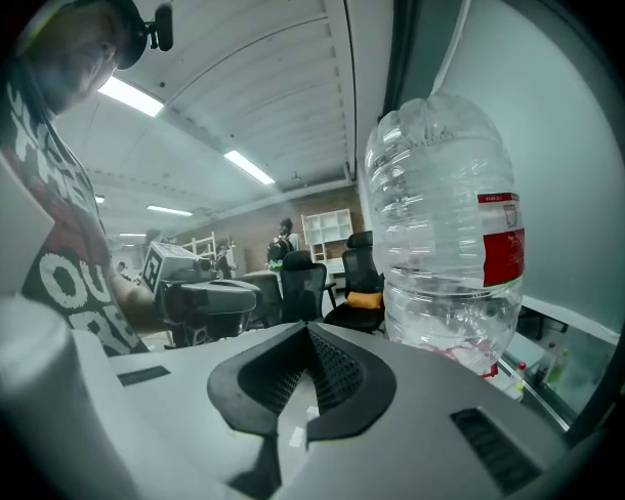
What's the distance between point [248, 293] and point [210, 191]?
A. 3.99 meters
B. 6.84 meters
A

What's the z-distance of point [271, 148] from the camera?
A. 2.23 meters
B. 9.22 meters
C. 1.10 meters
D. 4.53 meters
A

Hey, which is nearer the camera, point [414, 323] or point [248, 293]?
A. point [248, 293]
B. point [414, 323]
A

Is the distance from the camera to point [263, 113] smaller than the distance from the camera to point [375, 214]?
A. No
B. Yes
A

